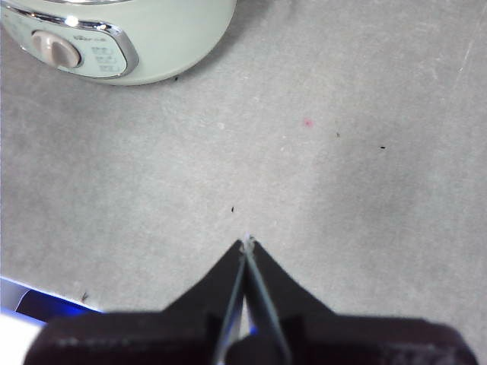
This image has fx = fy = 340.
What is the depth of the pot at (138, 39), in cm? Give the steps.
True span ≈ 19.1 cm
Edges: (17, 42), (217, 42)
Span in pixels = 217 - 17 = 200 px
Depth = focal length × true span / span in pixels = 340 × 19.1 / 200 = 32.5 cm
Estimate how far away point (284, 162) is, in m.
0.38
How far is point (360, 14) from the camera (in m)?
0.44
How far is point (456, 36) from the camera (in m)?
0.45
